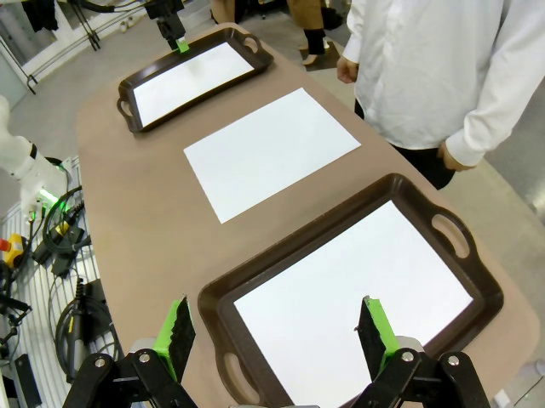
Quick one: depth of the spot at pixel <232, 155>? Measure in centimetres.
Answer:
~58.9 centimetres
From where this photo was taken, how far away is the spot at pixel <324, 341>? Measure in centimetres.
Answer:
~39.5 centimetres
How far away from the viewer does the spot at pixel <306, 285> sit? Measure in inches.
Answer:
~17.3 inches
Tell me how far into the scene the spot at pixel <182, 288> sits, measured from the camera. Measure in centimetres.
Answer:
~47.4 centimetres
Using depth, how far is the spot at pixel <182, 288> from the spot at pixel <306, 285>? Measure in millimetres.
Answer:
~199 millimetres
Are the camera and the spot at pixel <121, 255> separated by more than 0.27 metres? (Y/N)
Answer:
Y
